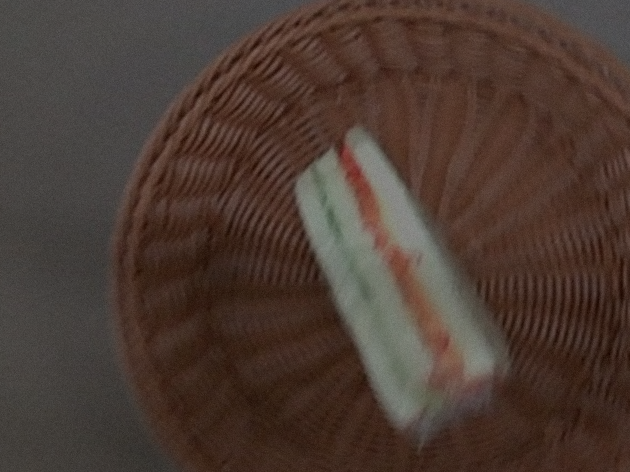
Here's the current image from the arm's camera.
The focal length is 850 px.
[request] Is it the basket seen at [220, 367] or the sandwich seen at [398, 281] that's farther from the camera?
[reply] The basket.
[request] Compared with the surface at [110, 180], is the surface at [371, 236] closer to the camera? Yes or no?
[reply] Yes.
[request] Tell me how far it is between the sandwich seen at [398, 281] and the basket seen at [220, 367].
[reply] Around 14.5 cm.
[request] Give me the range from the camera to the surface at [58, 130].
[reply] Around 47.6 cm.
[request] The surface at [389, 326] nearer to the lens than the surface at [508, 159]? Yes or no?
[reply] Yes.
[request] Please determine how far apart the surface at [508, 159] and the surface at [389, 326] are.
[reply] Around 12.8 cm.
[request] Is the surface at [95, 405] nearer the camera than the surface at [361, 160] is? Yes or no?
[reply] No.
